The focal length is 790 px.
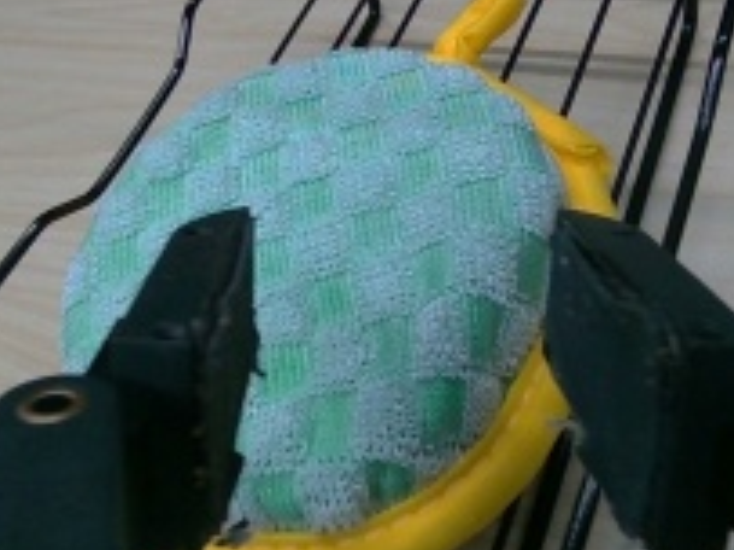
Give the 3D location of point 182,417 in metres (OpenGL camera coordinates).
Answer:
(-0.017, -0.013, -0.073)

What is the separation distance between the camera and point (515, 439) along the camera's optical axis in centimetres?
13.5

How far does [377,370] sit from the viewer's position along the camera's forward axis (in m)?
0.13

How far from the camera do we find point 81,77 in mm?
318

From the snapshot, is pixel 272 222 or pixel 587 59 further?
pixel 587 59

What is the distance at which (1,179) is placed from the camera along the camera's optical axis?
0.30 m

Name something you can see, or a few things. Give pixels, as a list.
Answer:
- wire rack (724,9)

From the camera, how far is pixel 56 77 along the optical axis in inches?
12.74

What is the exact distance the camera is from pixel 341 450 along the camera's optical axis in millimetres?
129

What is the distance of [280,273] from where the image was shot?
148mm

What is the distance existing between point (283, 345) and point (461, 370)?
31 mm

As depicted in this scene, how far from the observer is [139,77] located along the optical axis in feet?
1.00

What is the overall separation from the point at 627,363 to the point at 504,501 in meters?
0.06

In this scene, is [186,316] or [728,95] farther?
[728,95]

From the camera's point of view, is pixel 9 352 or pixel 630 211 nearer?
pixel 630 211

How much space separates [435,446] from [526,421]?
1.7 cm

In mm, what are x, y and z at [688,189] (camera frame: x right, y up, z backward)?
(63, 17, -156)
